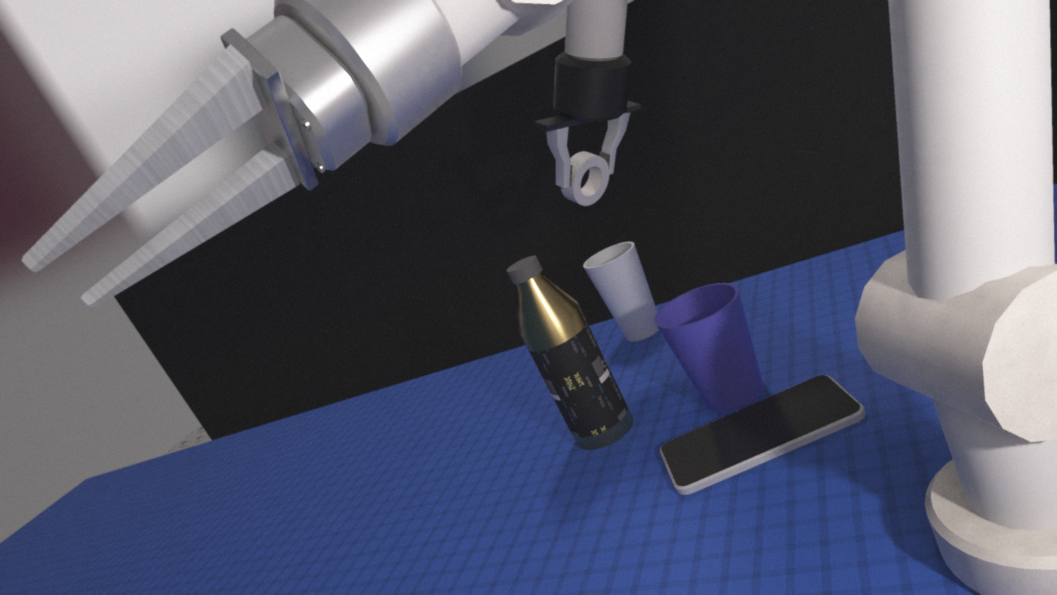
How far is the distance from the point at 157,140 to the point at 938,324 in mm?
324

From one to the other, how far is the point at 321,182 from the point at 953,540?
126.2 centimetres

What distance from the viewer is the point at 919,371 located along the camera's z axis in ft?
1.084

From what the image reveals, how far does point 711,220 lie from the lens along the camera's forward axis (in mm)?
1179

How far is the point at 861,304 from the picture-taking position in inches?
14.45

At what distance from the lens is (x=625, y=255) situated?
0.817 metres

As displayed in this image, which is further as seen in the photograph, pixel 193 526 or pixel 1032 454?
pixel 193 526

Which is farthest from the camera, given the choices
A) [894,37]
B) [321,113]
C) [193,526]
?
[193,526]

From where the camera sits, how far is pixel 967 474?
1.160 feet

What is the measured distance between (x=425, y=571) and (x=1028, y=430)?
0.471 meters

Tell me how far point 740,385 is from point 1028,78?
0.367m

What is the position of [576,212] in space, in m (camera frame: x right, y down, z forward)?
(0.085, -0.150, 1.251)

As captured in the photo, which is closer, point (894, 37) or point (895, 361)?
point (894, 37)

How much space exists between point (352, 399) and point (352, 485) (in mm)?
338

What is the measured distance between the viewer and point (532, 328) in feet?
2.090

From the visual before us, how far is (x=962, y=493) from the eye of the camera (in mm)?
380

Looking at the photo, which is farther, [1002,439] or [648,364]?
[648,364]

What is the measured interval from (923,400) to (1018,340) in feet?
0.818

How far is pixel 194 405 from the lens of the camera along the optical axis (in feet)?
5.944

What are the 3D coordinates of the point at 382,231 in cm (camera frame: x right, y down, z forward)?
(-28.9, -13.1, 140.0)

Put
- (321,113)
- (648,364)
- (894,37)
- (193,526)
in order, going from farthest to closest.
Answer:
(193,526)
(648,364)
(894,37)
(321,113)

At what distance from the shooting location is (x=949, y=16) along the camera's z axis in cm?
28.5

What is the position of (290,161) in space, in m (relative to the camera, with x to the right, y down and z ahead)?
(-0.103, -0.059, 0.306)
